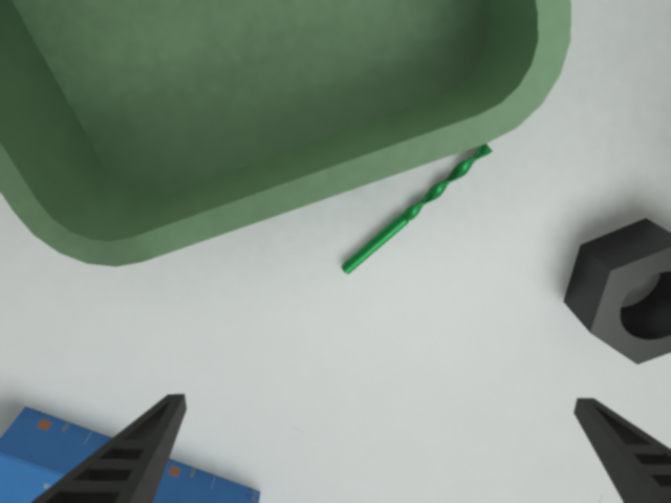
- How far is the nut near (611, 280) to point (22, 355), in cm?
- 20.4 cm.
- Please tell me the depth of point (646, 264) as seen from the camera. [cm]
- 15.1 cm.
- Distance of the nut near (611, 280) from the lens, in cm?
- 15.3 cm.
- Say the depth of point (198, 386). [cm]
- 19.2 cm.
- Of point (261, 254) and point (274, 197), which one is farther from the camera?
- Point (261, 254).
